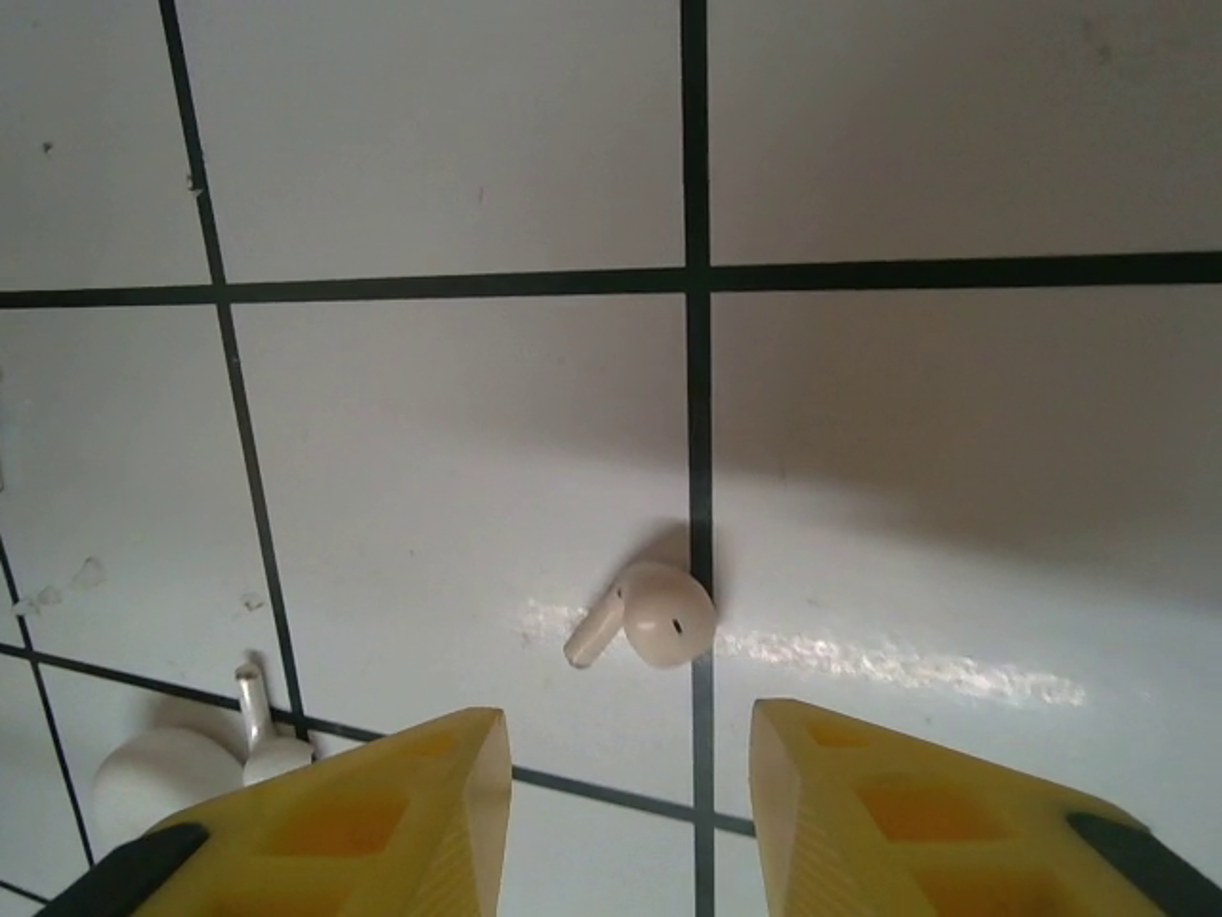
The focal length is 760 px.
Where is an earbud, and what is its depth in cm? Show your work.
Pixel: (663, 610)
Endpoints: (639, 562), (639, 654)
Size in the image = 654 - 562 = 92 px
True size: about 1.6 cm
Distance = focal length * true size / size in the image = 760 * 1.6 / 92 = 13.2 cm
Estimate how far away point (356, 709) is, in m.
0.172
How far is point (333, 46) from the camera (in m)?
0.128
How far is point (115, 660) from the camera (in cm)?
20.2
